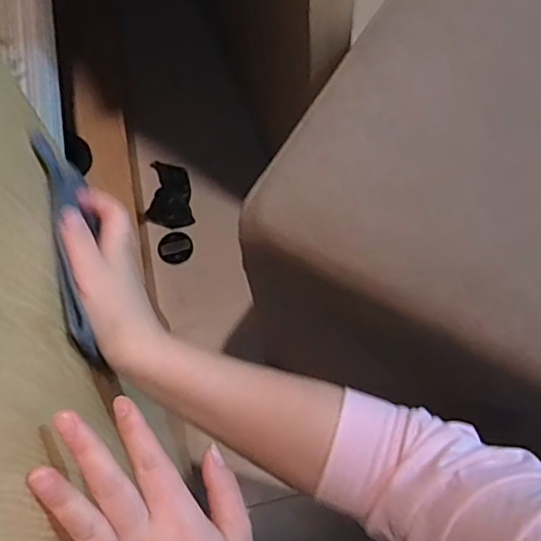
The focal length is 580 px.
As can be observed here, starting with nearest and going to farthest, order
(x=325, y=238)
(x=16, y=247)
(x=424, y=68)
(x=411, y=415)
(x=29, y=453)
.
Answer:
1. (x=29, y=453)
2. (x=16, y=247)
3. (x=411, y=415)
4. (x=325, y=238)
5. (x=424, y=68)

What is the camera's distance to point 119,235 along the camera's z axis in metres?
0.446

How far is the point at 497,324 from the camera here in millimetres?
452

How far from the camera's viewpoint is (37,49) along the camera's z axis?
22.57 inches

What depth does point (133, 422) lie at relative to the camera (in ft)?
1.098

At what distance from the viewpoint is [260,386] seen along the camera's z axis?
41.3 centimetres

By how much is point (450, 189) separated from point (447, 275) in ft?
0.300

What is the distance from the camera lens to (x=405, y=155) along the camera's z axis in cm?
53.2

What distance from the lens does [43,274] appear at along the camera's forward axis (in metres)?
0.381

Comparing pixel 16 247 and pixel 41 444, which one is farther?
pixel 16 247

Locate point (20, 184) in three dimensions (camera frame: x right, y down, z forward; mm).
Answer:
(-163, -56, 384)

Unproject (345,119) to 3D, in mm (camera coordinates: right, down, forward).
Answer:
(68, -137, 536)

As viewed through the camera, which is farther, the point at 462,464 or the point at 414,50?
the point at 414,50

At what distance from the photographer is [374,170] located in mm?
513

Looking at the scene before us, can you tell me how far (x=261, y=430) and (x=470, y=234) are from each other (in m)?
0.231

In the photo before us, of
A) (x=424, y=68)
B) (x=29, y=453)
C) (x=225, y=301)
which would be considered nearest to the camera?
(x=29, y=453)

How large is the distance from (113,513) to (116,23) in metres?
1.037

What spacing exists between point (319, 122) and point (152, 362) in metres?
0.264

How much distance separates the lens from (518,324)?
0.450 m

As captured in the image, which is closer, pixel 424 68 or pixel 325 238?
pixel 325 238

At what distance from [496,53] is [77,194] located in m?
0.403

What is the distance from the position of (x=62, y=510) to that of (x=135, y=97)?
100.2cm

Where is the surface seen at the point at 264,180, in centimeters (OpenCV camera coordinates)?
(-0.5, -7.9, 51.4)
